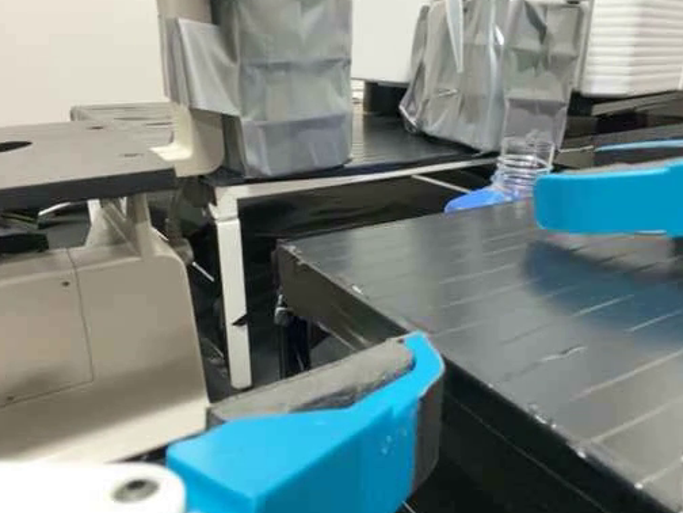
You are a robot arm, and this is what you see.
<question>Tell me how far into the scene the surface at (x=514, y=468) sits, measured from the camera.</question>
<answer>Around 16.3 cm.</answer>
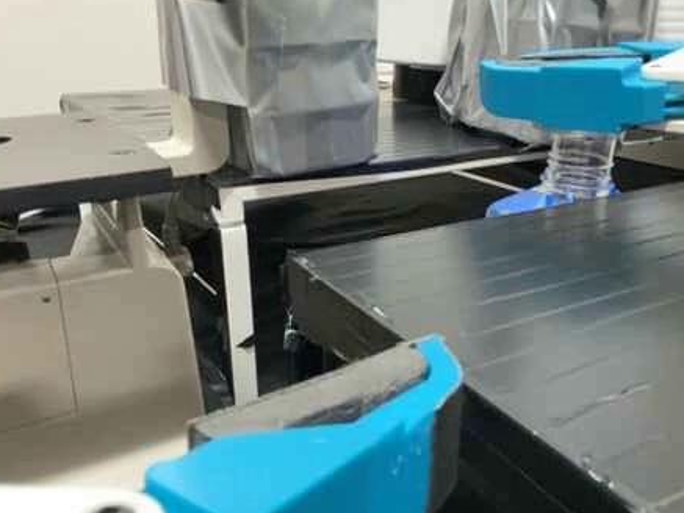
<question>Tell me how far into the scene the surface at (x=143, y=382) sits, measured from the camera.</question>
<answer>Around 37.2 cm.</answer>
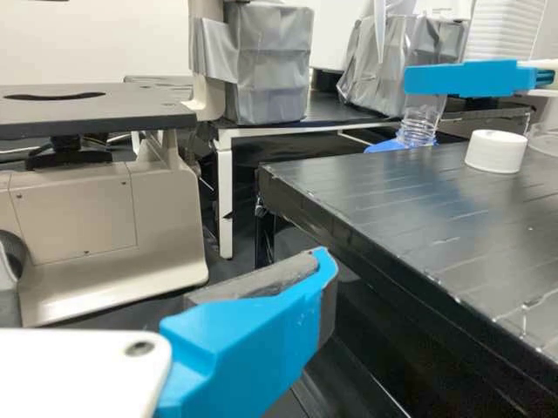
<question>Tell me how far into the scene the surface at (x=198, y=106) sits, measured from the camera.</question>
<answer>Around 38.9 cm.</answer>
